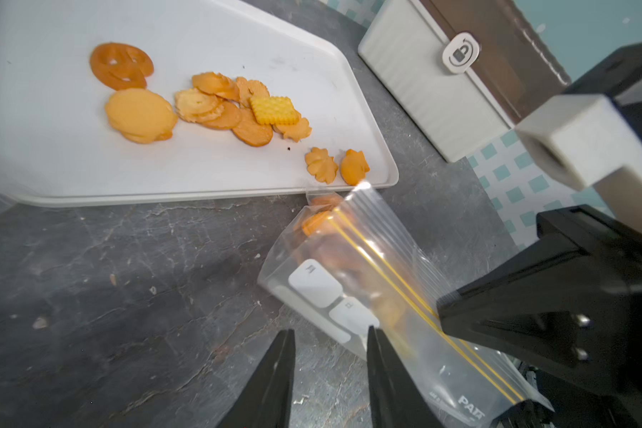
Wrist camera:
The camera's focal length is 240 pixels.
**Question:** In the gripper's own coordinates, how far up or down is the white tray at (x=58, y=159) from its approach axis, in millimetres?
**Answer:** up 46

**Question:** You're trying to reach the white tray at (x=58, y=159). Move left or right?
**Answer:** left

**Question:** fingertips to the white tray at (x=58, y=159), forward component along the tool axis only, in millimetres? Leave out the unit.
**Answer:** 82

